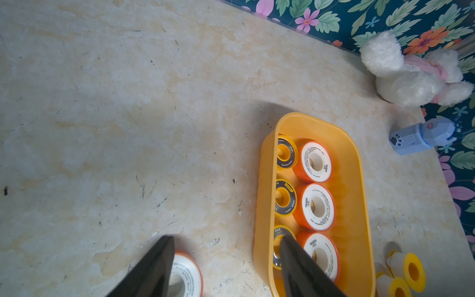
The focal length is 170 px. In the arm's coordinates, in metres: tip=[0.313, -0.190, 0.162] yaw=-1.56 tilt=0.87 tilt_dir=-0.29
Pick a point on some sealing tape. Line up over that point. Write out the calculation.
Sealing tape: pixel (312, 169)
Where the gripper would land: (195, 225)
Gap right in the image ~ 0.183 m
Gap up in the image ~ 0.078 m
Image right, in the arm's axes = (cos(yaw), sin(yaw)) = (cos(-1.56), sin(-1.56)) = (0.011, -1.000)
Image up, in the arm's axes = (-sin(yaw), cos(yaw)) = (1.000, 0.011)
Move = gap right * image right + gap up * image up = 0.183 * (0.011, -1.000) + 0.078 * (1.000, 0.011) = (0.080, -0.182) m
Goal = tip + move = (0.313, -0.190) + (0.080, -0.182) = (0.393, -0.372) m
Length of the move = sqrt(0.080**2 + (-0.182)**2) = 0.199 m
Already lined up (within 0.02 m)? 0.199 >= 0.02, so no
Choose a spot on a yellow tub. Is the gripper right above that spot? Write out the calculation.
Yellow tub: pixel (348, 231)
Where the gripper would land: (195, 225)
Gap right in the image ~ 0.224 m
Gap up in the image ~ -0.010 m
Image right, in the arm's axes = (cos(yaw), sin(yaw)) = (cos(-1.56), sin(-1.56)) = (0.011, -1.000)
Image up, in the arm's axes = (-sin(yaw), cos(yaw)) = (1.000, 0.011)
Move = gap right * image right + gap up * image up = 0.224 * (0.011, -1.000) + (-0.010) * (1.000, 0.011) = (-0.008, -0.224) m
Goal = tip + move = (0.313, -0.190) + (-0.008, -0.224) = (0.305, -0.414) m
Length of the move = sqrt((-0.008)**2 + (-0.224)**2) = 0.224 m
Lined up (within 0.02 m)? 0.224 >= 0.02, so no
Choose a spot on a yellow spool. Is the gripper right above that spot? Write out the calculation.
Yellow spool: pixel (404, 264)
Where the gripper would land: (195, 225)
Gap right in the image ~ 0.372 m
Gap up in the image ~ -0.068 m
Image right, in the arm's axes = (cos(yaw), sin(yaw)) = (cos(-1.56), sin(-1.56)) = (0.011, -1.000)
Image up, in the arm's axes = (-sin(yaw), cos(yaw)) = (1.000, 0.011)
Move = gap right * image right + gap up * image up = 0.372 * (0.011, -1.000) + (-0.068) * (1.000, 0.011) = (-0.064, -0.373) m
Goal = tip + move = (0.313, -0.190) + (-0.064, -0.373) = (0.249, -0.563) m
Length of the move = sqrt((-0.064)**2 + (-0.373)**2) = 0.378 m
Lined up (within 0.02 m)? 0.378 >= 0.02, so no
